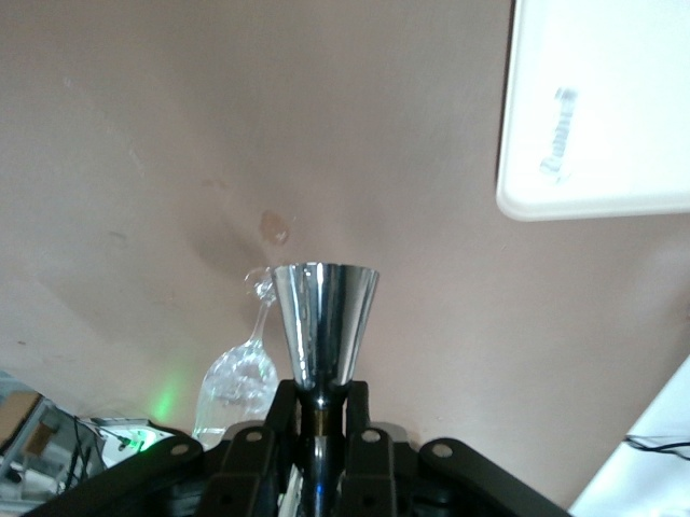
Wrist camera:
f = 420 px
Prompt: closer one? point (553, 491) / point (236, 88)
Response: point (236, 88)

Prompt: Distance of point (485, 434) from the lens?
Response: Point (485, 434) sits about 81.5cm away.

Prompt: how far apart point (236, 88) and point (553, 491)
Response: Roughly 118.3cm.

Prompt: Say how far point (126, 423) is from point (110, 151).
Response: ~80.5cm

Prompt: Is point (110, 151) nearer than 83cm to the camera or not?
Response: Yes.

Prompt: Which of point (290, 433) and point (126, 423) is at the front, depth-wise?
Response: point (290, 433)

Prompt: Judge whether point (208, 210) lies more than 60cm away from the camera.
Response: No.

